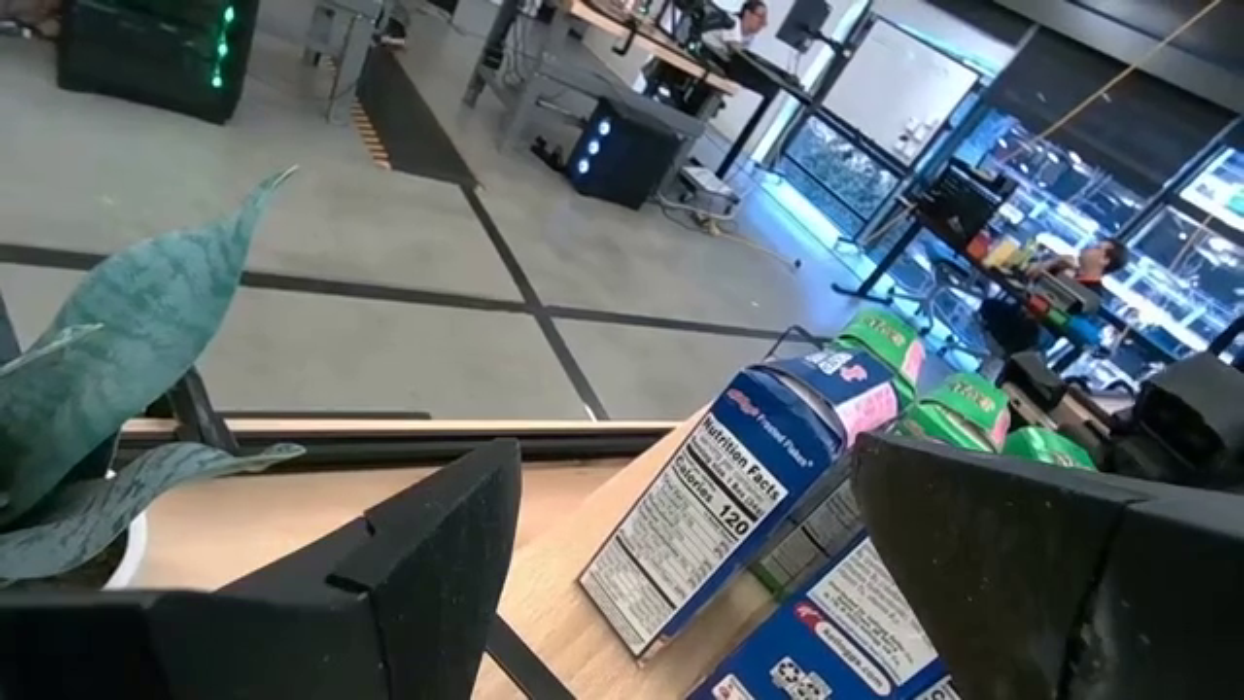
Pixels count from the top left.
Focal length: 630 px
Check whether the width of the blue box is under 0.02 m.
No.
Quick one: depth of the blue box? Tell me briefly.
0.212 m from the camera.
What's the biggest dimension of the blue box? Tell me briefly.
Approximately 0.143 m.
